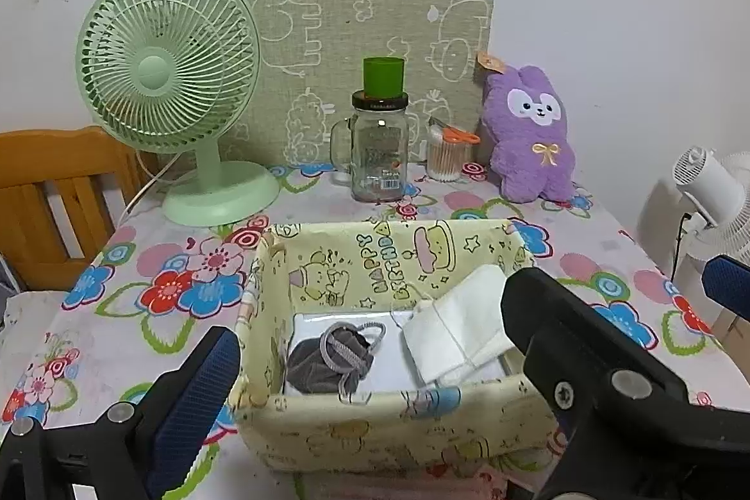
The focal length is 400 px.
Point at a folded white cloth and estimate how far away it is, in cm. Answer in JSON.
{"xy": [461, 329], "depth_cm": 26.6}
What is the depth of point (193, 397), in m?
0.082
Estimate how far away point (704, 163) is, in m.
0.540
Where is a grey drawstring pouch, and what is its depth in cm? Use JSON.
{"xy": [331, 358], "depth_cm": 25.5}
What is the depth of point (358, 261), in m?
0.303
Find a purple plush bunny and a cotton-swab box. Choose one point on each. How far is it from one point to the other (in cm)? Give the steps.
Purple plush bunny: pixel (529, 133), depth: about 52.2 cm
Cotton-swab box: pixel (445, 153), depth: about 56.8 cm
Difference in the image plane: about 11.7 cm
Depth difference = 56.8 - 52.2 = 4.6 cm
Distance = sqrt(difference in the image plane^2 + depth difference^2) = sqrt(11.7^2 + 4.6^2) = 12.6 cm
